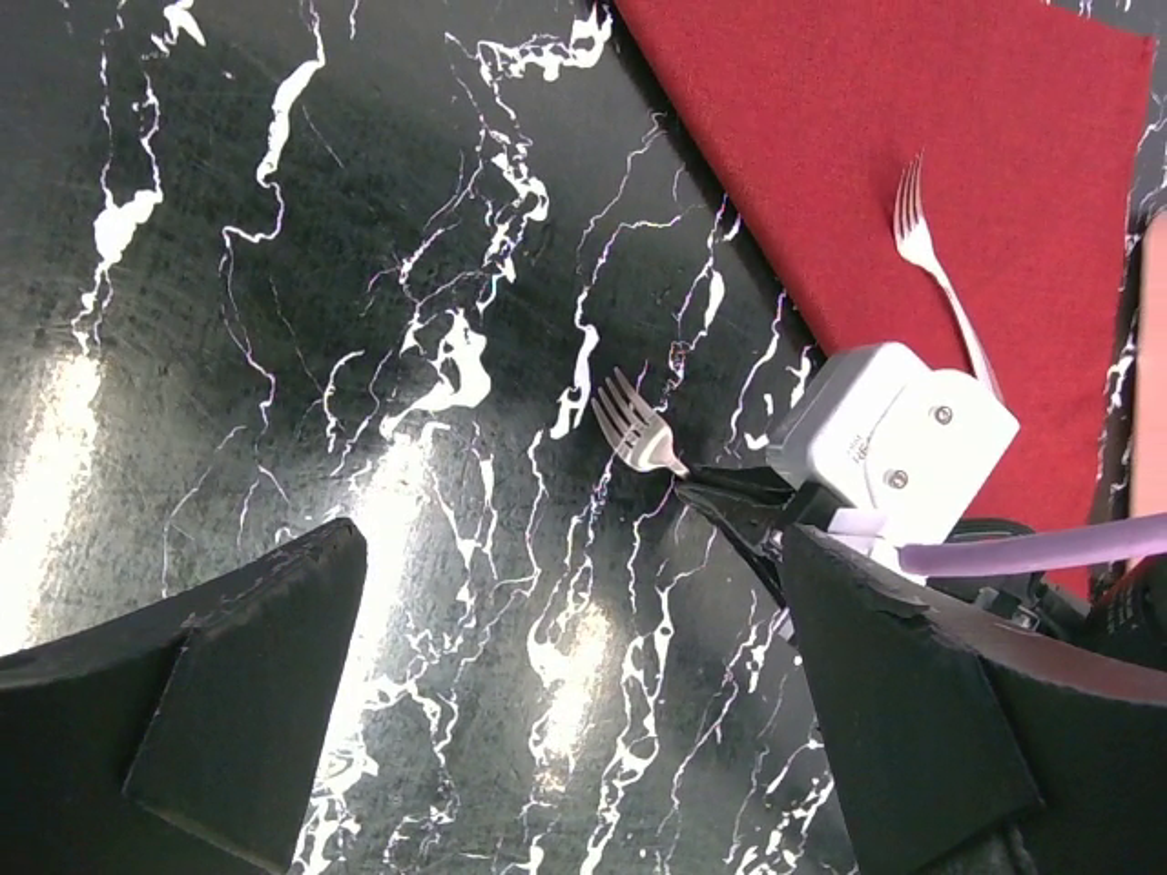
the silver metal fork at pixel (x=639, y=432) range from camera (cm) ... 33.3
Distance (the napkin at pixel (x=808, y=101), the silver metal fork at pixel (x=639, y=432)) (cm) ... 18.5
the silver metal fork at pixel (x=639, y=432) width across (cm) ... 2.7
